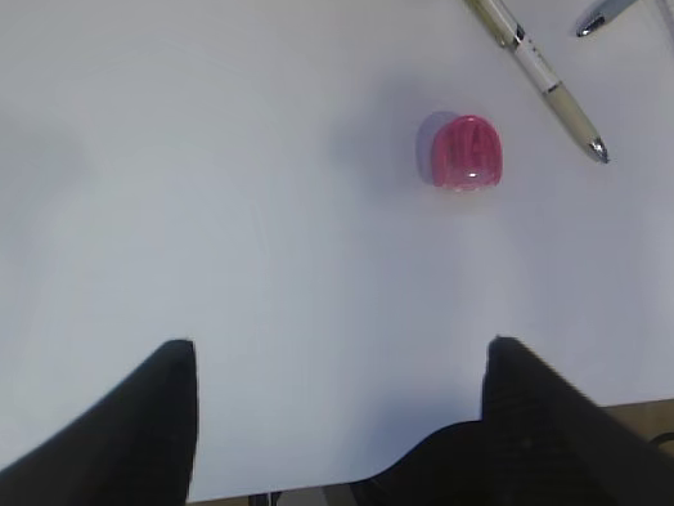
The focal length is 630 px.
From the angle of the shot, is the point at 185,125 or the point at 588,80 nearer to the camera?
the point at 185,125

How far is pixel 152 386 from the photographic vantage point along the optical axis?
0.098 meters

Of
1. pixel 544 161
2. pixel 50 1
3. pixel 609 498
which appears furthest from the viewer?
pixel 544 161

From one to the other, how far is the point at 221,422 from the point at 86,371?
0.243 feet

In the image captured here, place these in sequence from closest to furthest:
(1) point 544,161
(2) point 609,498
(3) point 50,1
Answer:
(2) point 609,498, (3) point 50,1, (1) point 544,161

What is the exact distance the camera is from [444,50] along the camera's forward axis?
0.361 metres

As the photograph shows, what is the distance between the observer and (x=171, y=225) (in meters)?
0.334

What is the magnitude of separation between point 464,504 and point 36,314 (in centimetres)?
25.3

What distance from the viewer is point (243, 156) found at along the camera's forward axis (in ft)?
1.118

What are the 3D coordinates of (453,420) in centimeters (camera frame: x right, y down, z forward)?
(6.5, 9.3, 36.1)

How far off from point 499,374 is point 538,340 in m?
0.276

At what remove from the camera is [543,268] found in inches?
14.60

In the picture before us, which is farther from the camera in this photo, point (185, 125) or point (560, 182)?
point (560, 182)

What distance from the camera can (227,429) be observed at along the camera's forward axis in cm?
34.0

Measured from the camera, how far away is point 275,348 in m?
0.344

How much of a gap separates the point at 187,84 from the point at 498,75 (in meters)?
0.178

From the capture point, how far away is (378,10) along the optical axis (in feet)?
1.161

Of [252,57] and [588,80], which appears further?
[588,80]

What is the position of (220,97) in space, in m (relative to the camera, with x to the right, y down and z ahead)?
(-0.063, -0.084, 0.338)

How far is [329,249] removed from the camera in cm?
34.9

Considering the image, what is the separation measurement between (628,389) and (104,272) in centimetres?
30.3

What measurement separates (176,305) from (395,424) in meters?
0.136

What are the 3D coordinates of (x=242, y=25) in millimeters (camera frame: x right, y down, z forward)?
(-52, -125, 340)
